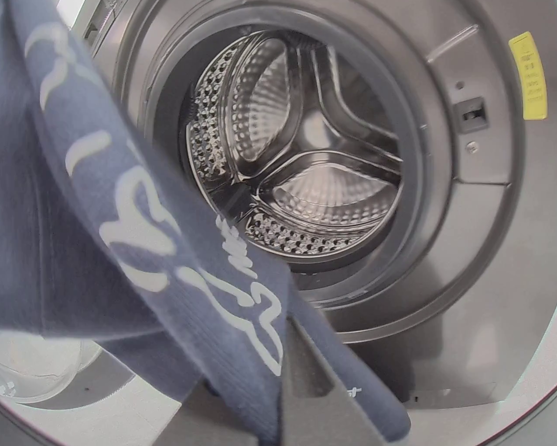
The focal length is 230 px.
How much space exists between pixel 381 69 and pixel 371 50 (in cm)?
1.5

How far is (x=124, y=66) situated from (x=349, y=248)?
14.89 inches

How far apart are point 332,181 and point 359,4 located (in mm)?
388

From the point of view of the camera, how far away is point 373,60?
0.403ft

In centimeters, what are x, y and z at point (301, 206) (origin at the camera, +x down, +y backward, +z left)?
(-3.9, -54.9, -5.5)

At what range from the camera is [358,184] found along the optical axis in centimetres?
46.5

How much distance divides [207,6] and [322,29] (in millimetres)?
114

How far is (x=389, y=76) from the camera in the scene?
125 mm

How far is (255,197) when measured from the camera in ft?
1.960

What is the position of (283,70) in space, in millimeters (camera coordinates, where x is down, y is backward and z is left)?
(-313, -407, -15)

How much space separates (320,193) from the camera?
0.511 metres

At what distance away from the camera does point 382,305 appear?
22.7cm

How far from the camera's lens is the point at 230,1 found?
133 millimetres

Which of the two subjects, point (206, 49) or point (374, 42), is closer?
point (374, 42)

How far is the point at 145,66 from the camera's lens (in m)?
0.201

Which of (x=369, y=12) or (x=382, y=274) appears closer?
(x=369, y=12)

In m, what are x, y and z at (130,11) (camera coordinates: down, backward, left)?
(-0.237, -0.156, 0.168)

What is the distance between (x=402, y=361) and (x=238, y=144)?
1.803ft

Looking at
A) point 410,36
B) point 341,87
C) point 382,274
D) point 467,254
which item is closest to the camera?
point 410,36

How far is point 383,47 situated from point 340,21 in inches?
1.36

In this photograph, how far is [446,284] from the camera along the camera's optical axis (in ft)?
0.596

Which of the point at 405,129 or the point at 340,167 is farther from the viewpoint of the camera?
the point at 340,167

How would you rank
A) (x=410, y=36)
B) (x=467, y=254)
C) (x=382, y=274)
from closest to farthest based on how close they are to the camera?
(x=410, y=36), (x=467, y=254), (x=382, y=274)
